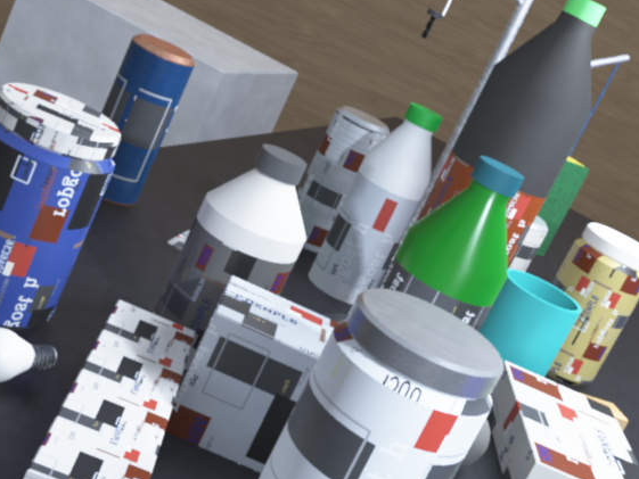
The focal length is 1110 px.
<question>What's the depth to pixel (457, 304) in meters?</question>
<answer>0.66 m</answer>
<question>What's the depth to the bottle near (377, 208) in meters?</question>
<answer>0.92 m</answer>
<question>What's the depth to pixel (2, 164) in meters?</question>
<answer>0.60 m</answer>
<question>What's the depth to pixel (578, 112) in meters?</question>
<answer>0.86 m</answer>
<question>What's the depth to the can near (335, 171) in meters?</question>
<answer>1.00 m</answer>
<question>What's the depth to the jar near (603, 297) in meters?</question>
<answer>0.98 m</answer>
<question>Is pixel (16, 175) nearer than 1 m to the camera or not? (yes/no)</question>
<answer>Yes</answer>
<question>Pixel (501, 73) is how far from the camera in meters?</question>
<answer>0.87 m</answer>
